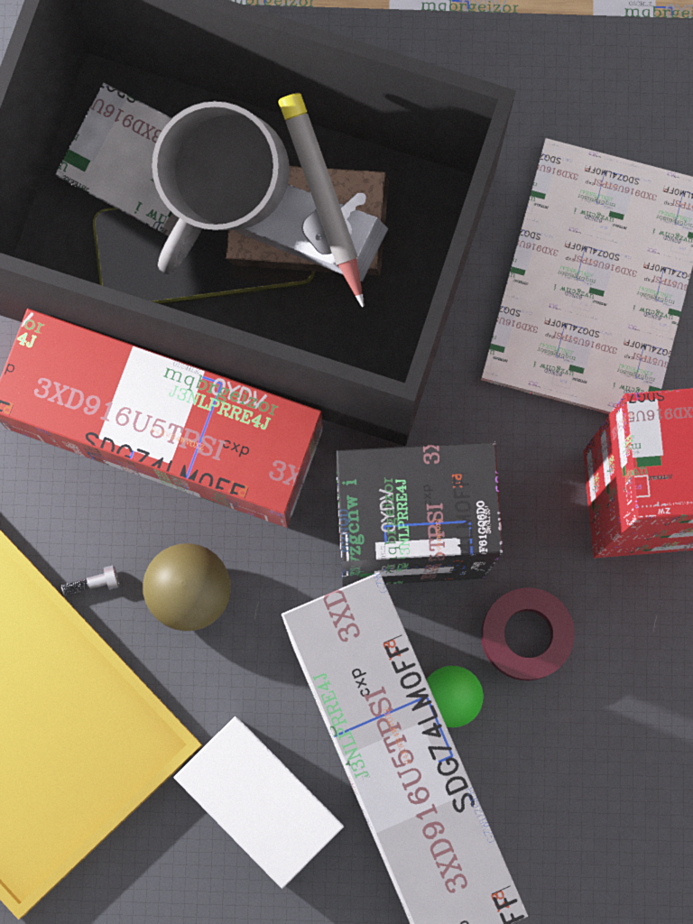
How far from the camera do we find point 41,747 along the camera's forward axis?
4.550ft

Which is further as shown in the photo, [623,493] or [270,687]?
[270,687]

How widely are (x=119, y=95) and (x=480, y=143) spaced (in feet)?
0.796

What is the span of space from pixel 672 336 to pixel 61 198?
42.2 centimetres

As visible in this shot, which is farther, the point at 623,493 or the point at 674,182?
the point at 674,182

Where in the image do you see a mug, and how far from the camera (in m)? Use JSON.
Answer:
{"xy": [217, 173], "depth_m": 1.361}

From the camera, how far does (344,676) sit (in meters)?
1.112

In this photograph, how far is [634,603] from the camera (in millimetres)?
1405

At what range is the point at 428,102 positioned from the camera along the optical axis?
52.26 inches

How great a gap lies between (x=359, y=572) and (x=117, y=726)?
202 millimetres

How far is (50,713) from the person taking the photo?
1.390 metres

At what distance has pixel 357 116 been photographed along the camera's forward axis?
140.2cm

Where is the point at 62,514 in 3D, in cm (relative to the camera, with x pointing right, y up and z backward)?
(-18.8, -3.5, -141.3)

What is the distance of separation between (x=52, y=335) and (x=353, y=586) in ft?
1.104

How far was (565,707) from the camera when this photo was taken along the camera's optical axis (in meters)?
1.395

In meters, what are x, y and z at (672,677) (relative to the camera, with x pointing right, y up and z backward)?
(0.214, -0.141, -1.398)

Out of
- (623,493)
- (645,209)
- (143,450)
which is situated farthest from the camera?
(645,209)

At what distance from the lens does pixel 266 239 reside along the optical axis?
1.368 m
